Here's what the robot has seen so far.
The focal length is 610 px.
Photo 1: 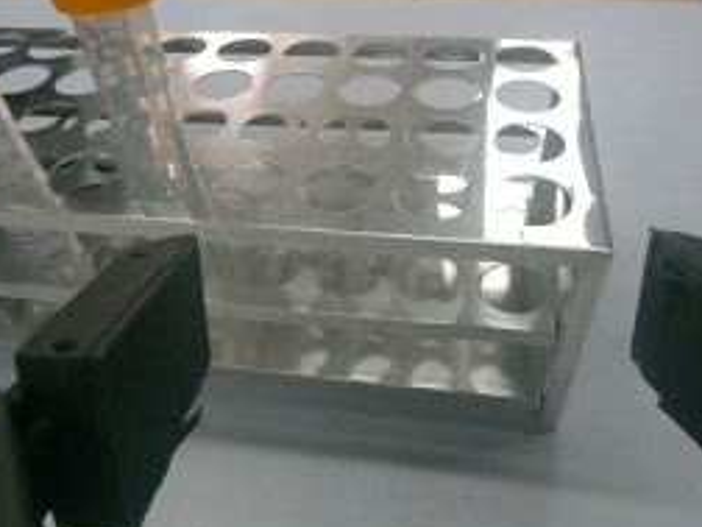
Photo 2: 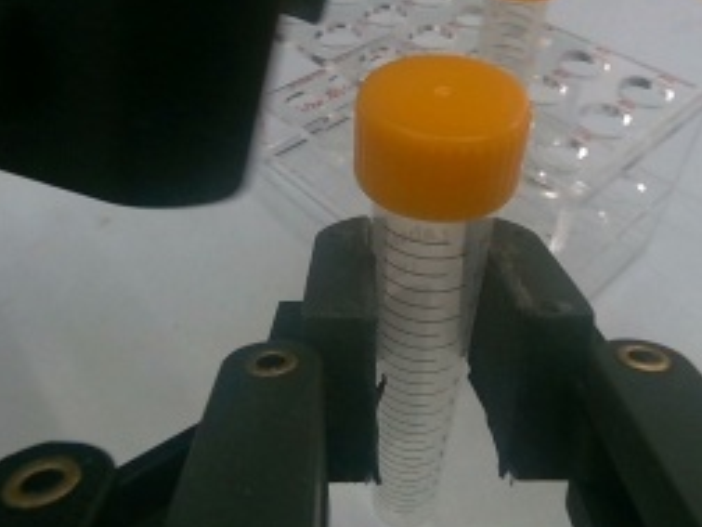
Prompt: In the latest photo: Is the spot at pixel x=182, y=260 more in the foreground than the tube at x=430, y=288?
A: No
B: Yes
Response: A: No

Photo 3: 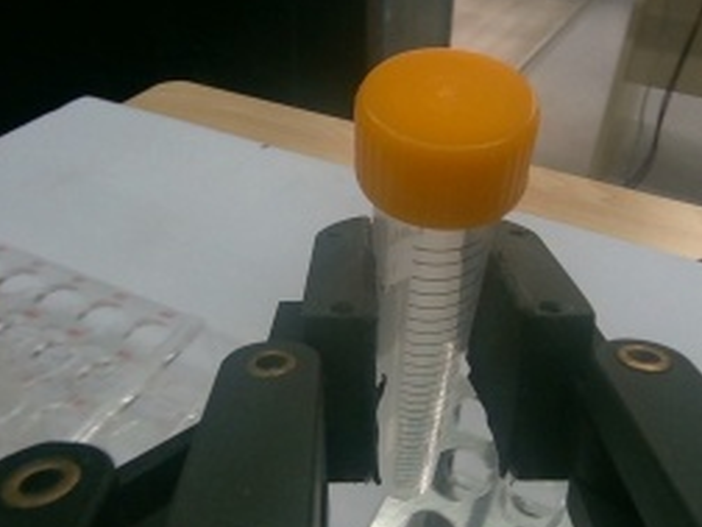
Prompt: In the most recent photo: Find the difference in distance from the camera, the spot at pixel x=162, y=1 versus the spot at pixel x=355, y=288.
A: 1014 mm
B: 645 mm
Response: A: 1014 mm

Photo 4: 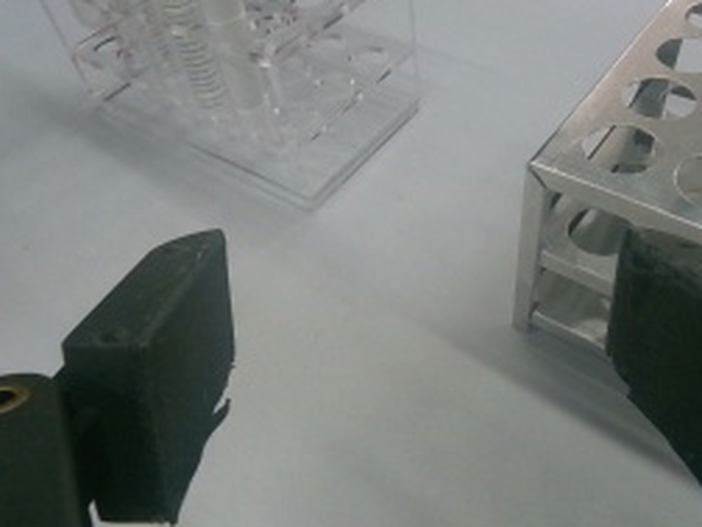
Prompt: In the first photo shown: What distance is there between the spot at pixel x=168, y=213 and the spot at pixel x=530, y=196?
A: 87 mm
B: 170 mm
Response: A: 87 mm

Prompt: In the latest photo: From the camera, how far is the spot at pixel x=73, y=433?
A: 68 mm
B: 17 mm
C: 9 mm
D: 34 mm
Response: A: 68 mm

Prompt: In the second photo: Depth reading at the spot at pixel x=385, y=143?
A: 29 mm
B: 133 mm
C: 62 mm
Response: C: 62 mm

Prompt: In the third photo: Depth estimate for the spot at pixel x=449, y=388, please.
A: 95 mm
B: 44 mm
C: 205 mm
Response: A: 95 mm

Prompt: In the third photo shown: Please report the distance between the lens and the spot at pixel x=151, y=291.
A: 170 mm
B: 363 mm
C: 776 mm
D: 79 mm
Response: B: 363 mm

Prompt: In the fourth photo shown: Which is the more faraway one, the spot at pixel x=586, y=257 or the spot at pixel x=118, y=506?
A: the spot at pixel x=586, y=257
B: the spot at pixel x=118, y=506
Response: A: the spot at pixel x=586, y=257

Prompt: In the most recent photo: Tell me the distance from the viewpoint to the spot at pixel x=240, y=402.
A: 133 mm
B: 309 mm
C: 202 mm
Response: C: 202 mm

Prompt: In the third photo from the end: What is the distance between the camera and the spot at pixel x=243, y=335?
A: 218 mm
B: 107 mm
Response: A: 218 mm

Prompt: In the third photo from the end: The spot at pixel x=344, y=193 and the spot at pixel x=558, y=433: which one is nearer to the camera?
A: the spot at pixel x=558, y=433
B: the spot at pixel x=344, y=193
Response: A: the spot at pixel x=558, y=433

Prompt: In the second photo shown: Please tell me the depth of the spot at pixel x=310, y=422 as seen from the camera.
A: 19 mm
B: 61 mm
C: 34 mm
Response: B: 61 mm

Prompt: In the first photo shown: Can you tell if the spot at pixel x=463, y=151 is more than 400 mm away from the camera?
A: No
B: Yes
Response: A: No

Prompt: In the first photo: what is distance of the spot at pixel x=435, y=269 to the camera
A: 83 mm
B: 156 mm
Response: B: 156 mm

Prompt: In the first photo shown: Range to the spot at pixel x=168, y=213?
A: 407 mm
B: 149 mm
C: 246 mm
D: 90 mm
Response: B: 149 mm

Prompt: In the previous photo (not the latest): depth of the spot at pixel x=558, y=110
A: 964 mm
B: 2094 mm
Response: B: 2094 mm

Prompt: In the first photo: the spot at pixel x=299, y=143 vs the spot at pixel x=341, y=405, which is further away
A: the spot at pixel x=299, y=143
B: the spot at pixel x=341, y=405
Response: B: the spot at pixel x=341, y=405

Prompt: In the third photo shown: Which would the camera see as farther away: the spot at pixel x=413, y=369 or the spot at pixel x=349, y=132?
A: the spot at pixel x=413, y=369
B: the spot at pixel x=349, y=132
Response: B: the spot at pixel x=349, y=132

